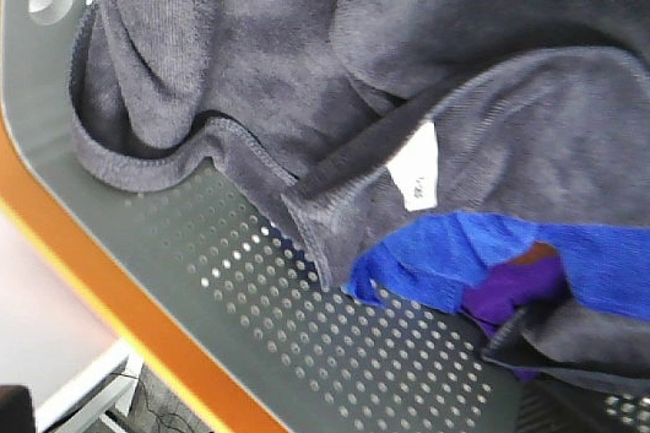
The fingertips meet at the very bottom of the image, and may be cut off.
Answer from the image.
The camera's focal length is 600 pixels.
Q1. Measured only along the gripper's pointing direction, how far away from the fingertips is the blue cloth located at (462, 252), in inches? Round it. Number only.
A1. 8

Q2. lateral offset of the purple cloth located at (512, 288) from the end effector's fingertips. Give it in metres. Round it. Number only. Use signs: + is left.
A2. -0.14

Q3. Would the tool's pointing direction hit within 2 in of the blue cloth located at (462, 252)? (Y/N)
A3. N

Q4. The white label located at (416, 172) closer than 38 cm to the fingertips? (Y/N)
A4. Y

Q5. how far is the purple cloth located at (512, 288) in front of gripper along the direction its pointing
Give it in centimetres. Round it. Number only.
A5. 23

